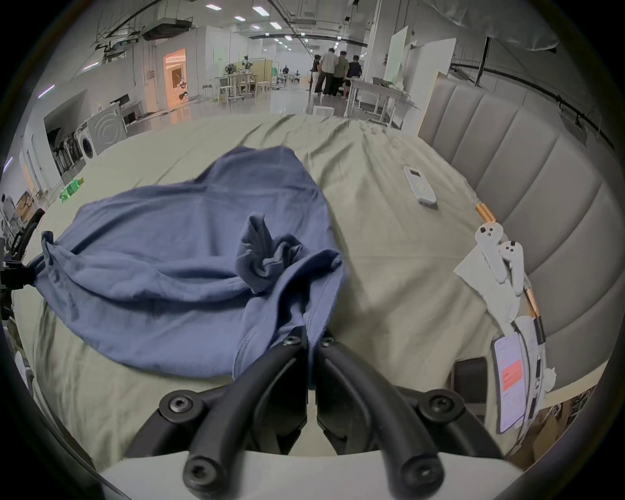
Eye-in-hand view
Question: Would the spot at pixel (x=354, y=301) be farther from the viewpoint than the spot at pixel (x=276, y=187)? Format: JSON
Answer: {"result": false}

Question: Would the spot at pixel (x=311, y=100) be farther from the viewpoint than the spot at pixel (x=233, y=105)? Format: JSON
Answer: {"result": true}

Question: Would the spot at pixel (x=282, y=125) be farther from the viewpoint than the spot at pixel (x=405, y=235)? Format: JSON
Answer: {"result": true}

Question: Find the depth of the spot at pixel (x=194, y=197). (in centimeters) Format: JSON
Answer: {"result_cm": 25.5}

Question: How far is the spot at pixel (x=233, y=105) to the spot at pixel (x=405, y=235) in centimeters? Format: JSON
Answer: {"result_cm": 480.2}

